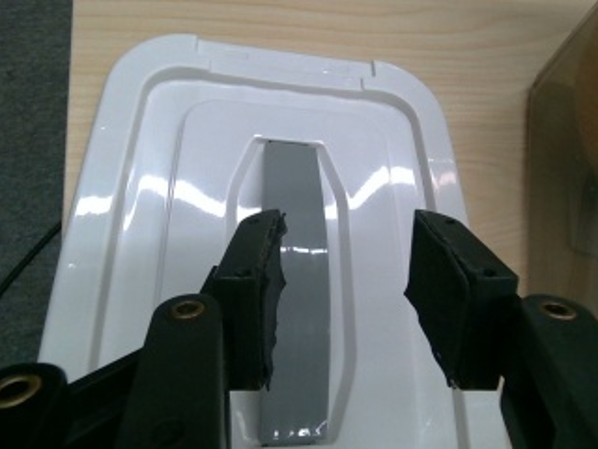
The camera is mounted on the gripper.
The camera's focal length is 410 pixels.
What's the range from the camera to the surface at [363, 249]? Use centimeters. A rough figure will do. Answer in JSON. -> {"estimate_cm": 18}
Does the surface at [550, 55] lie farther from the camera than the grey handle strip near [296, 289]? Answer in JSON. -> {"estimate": true}
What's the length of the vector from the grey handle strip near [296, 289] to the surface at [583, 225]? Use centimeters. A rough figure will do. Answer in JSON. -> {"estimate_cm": 17}
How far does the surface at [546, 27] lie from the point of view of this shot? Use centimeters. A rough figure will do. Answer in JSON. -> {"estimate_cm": 28}
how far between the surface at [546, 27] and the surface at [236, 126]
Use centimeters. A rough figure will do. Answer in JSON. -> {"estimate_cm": 24}
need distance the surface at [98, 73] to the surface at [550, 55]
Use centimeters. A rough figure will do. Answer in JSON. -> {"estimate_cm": 28}
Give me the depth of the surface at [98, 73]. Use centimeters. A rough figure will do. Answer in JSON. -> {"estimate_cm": 20}
